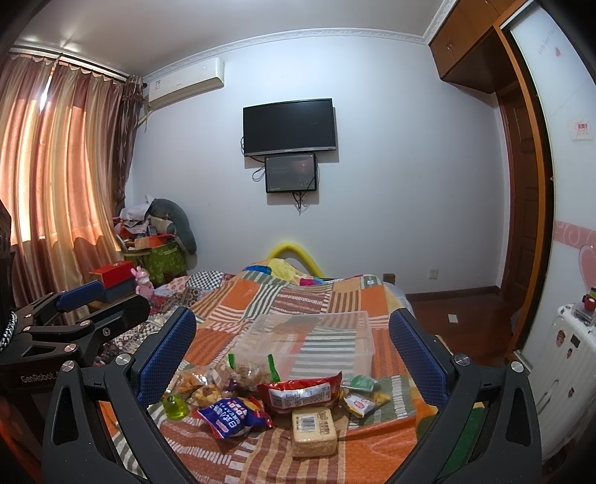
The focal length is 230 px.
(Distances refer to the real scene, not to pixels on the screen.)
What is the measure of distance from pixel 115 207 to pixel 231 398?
2276 mm

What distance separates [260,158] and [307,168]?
0.400m

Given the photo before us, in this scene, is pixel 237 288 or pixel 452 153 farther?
pixel 452 153

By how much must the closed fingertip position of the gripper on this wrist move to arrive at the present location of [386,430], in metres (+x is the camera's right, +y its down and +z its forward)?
(0.129, 0.214, 0.092)

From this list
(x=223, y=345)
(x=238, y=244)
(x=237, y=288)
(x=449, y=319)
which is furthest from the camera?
(x=238, y=244)

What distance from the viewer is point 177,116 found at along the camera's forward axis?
5.752 ft

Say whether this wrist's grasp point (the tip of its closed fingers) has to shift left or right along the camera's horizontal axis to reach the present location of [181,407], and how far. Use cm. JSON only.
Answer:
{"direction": "left", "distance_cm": 19.7}

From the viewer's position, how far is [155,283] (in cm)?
159.2

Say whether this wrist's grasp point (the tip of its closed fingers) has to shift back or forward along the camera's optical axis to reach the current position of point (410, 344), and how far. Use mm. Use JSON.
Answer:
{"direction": "back", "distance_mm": 41}

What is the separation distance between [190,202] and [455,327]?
2397 millimetres

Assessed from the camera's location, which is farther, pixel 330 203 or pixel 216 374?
pixel 330 203

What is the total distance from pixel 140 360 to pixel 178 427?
1.136 feet

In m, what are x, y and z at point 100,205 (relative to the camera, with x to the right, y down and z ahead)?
(-1.633, -0.360, 1.442)

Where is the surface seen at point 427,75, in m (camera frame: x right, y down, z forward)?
(1.193, -1.515, 1.326)

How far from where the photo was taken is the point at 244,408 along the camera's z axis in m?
0.266

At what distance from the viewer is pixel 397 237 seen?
1708 mm

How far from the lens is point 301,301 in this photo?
83.9cm

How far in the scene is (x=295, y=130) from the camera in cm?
158.2

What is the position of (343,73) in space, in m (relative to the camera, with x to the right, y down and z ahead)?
(0.429, -1.434, 1.468)

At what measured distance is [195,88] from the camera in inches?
63.01

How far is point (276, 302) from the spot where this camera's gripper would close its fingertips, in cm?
72.0

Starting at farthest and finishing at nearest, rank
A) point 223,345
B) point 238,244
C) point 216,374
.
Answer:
point 238,244
point 223,345
point 216,374

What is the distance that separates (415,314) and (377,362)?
1.471m

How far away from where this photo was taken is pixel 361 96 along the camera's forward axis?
1.496 meters

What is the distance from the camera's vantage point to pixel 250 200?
1825 mm

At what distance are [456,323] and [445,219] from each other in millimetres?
851

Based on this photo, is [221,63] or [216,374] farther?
[221,63]
